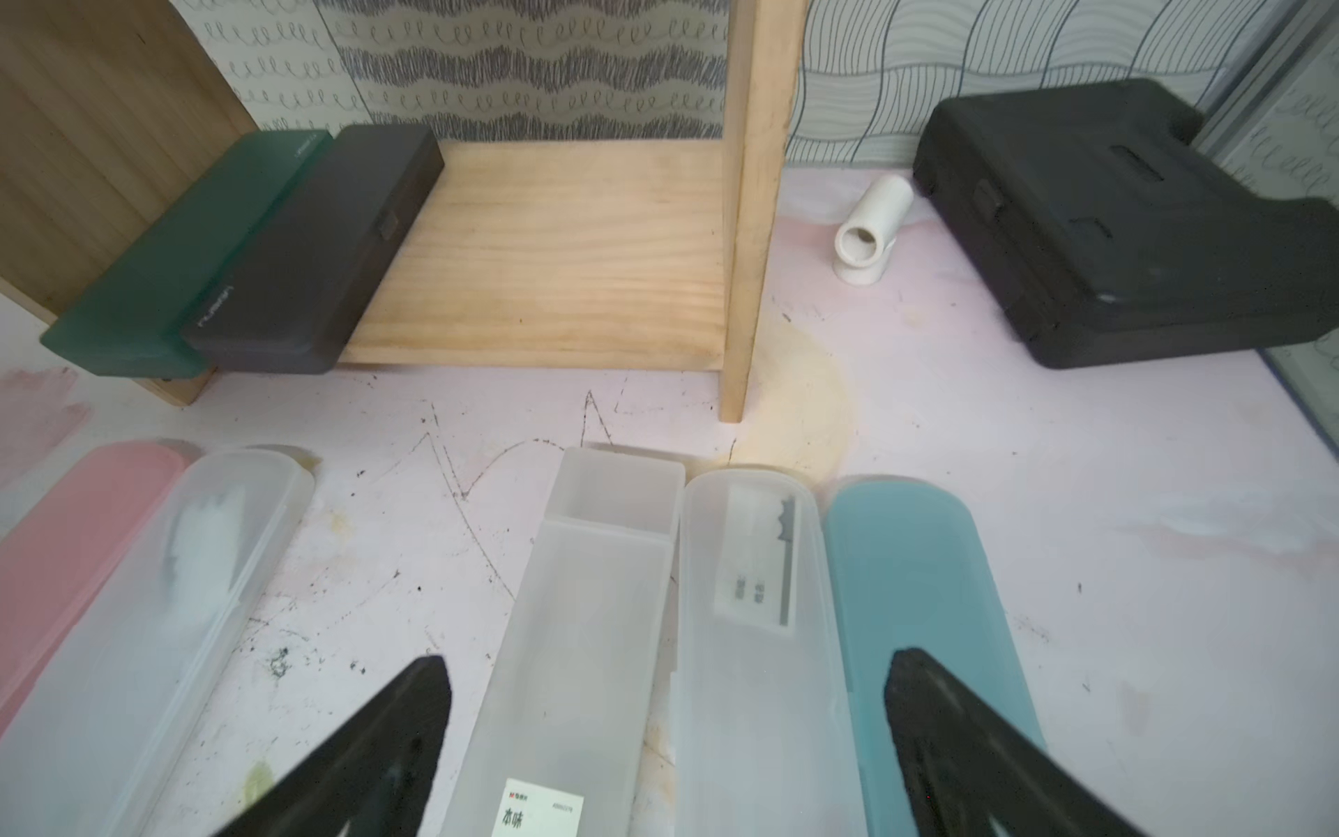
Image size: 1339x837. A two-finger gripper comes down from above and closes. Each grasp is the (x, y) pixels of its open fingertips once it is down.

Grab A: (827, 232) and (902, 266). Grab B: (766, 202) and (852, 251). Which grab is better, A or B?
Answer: A

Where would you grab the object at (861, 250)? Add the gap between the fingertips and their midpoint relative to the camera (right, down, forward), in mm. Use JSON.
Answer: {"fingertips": [[836, 226], [905, 257]], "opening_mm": 55, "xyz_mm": [154, -117, 350]}

